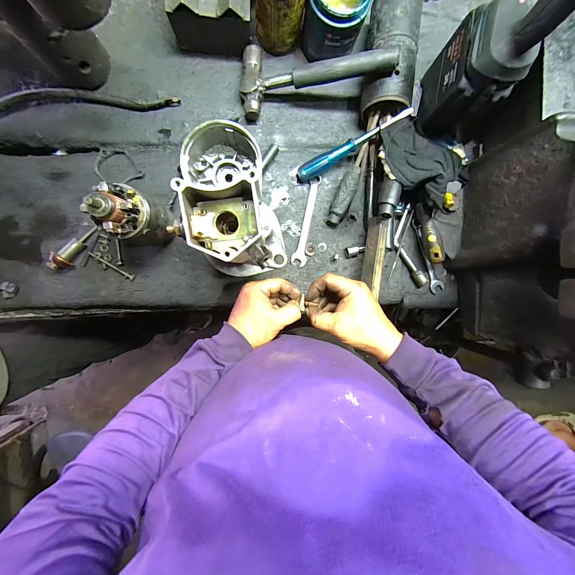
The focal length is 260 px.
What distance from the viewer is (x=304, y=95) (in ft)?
1.51

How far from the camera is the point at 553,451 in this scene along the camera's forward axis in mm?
258

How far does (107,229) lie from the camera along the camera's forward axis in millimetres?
327

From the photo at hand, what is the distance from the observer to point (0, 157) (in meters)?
0.43

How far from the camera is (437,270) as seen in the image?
48.8cm

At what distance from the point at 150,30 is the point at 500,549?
2.391 ft

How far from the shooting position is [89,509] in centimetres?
23.5

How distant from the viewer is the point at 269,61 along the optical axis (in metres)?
0.45

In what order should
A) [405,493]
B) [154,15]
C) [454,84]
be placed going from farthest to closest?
[154,15] > [454,84] > [405,493]

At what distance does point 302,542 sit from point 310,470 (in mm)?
45

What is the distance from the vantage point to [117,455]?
26.1 centimetres

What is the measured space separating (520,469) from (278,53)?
2.200 ft

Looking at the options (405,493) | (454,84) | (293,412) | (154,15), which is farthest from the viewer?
(154,15)

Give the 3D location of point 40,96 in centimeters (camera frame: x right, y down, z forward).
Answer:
(-40.1, -30.9, 41.6)

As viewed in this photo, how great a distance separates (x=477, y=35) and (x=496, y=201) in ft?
0.71

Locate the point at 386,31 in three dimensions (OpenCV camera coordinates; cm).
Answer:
(15.2, -39.3, 39.4)

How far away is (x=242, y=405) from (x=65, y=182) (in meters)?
0.50

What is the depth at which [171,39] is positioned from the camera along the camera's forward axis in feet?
1.42

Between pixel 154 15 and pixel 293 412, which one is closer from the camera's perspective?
pixel 293 412

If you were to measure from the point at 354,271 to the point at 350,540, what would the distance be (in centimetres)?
38.9

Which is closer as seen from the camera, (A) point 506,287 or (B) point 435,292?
(A) point 506,287

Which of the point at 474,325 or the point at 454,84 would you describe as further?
the point at 474,325

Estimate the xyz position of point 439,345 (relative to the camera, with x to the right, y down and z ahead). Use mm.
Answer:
(584, 224, 984)
